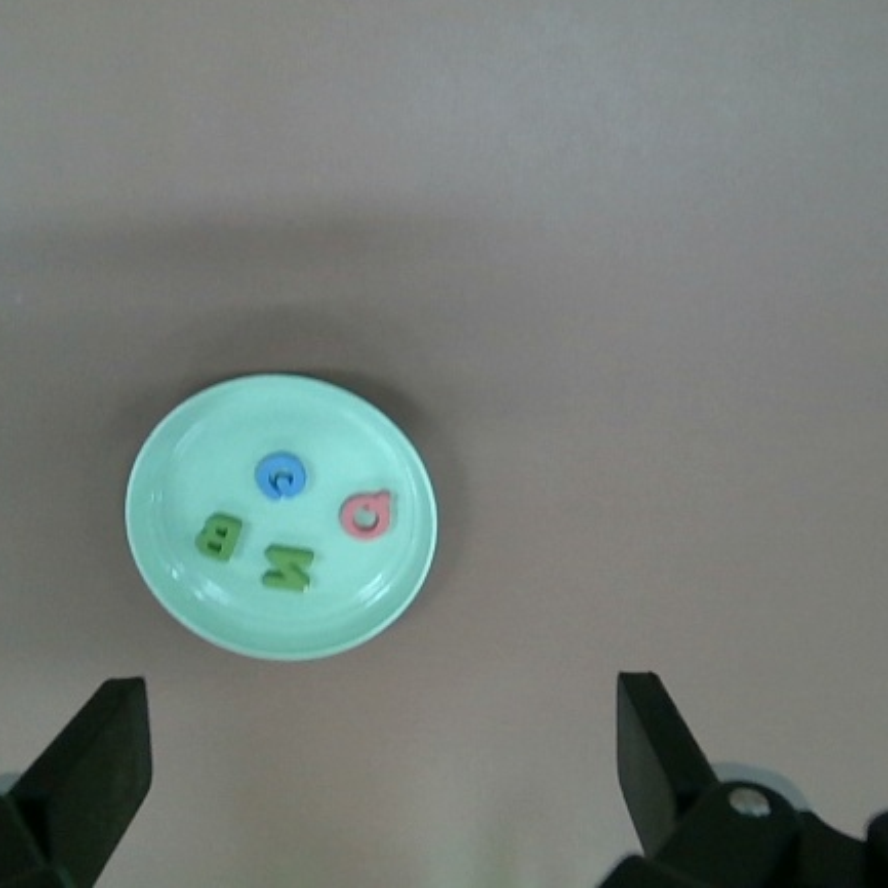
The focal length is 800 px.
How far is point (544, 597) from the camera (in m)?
0.555
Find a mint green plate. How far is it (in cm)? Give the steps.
Position in the image: (318, 564)
Opposite edges: (126, 517), (435, 517)
Size in the image = 435 - 126 = 309 px
Physical size: about 19.7 cm
Distance from the camera = focal length * physical size / size in the image = 800 * 19.7 / 309 = 51.0 cm
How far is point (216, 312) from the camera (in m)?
0.495
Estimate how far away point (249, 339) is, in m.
0.500
